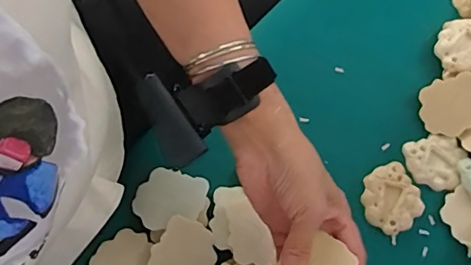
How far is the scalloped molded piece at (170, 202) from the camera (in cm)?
44.4
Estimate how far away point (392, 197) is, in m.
0.46
